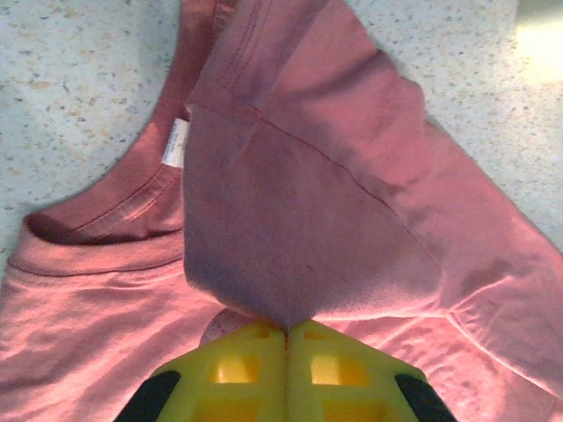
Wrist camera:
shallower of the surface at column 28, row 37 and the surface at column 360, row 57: surface at column 28, row 37
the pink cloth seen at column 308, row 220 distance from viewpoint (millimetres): 186
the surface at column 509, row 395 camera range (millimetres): 403
